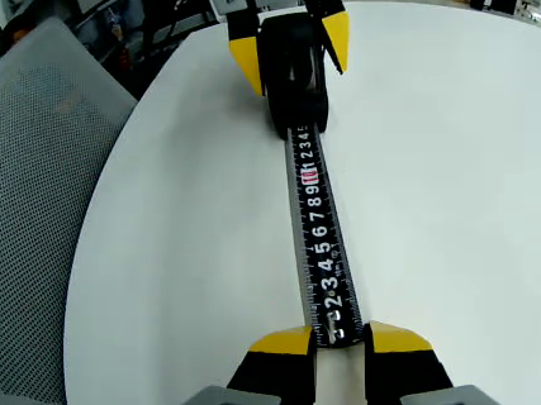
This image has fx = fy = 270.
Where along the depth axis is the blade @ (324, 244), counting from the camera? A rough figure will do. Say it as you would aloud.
Fourteen centimetres.
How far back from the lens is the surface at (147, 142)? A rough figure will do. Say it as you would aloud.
Twenty-six centimetres.
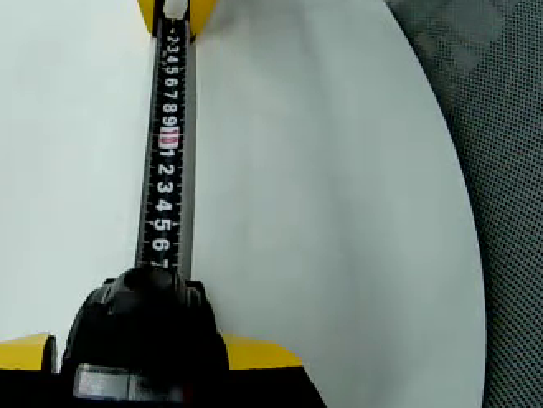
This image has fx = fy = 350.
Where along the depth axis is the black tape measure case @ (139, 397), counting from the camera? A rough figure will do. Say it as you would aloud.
Seven centimetres.
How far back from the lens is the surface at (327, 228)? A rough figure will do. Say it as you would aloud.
Nineteen centimetres.
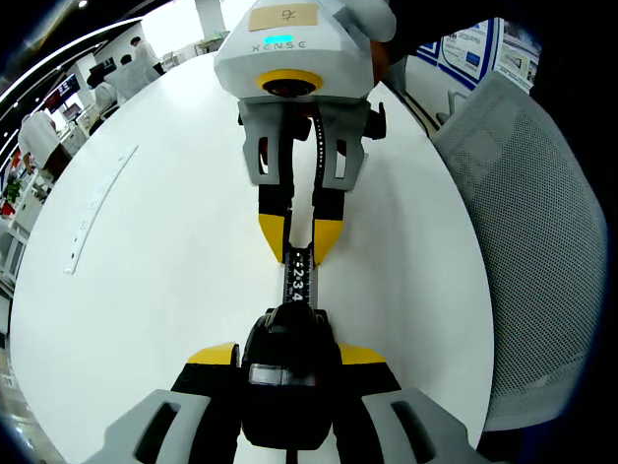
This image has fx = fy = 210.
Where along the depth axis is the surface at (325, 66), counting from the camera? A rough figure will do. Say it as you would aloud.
Six centimetres.
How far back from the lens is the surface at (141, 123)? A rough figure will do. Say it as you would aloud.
Forty-two centimetres.
